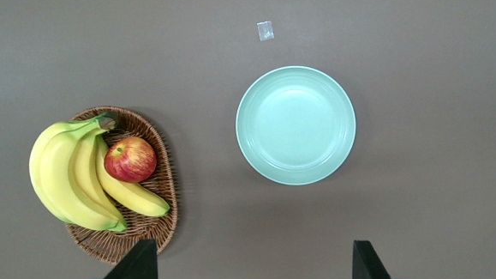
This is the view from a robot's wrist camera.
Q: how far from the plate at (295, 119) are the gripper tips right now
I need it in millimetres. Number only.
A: 410
